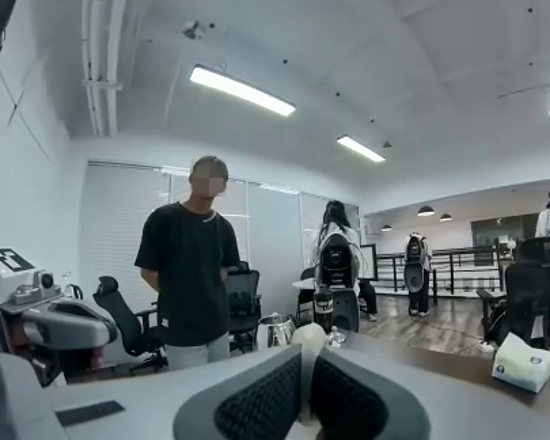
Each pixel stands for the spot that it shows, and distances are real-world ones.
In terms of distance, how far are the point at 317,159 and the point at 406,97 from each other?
2.110m

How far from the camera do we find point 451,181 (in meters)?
3.290

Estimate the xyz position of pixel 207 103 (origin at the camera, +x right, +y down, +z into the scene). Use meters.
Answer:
(-1.084, -1.798, 3.039)

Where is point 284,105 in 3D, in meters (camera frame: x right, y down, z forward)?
(0.076, -1.335, 2.282)

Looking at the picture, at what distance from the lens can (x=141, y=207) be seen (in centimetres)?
247.4

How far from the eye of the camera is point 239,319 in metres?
2.362

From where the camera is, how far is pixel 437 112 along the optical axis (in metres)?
2.921

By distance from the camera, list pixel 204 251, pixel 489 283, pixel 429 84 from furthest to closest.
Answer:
pixel 489 283
pixel 429 84
pixel 204 251

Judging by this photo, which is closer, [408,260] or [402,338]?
[402,338]

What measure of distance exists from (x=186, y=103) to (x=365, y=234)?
15.156ft

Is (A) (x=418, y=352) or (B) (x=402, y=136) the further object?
(B) (x=402, y=136)

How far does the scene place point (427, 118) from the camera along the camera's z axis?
3.160 meters

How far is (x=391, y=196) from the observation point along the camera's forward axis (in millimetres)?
4486

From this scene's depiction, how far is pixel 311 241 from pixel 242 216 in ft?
4.615

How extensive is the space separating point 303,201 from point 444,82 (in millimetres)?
3199

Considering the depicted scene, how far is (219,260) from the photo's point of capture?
102.8 cm

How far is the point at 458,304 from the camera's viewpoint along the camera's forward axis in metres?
2.567

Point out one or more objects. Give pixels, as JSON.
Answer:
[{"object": "pale tea bag", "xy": [306, 352]}]
